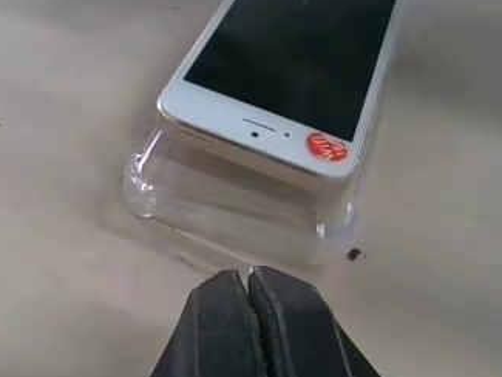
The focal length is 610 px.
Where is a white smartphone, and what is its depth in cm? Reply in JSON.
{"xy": [277, 82], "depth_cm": 15.8}
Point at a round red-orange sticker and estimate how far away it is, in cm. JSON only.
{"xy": [328, 149], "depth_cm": 14.6}
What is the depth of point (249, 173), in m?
0.146
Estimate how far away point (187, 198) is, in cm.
14.5
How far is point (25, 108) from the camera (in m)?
0.154
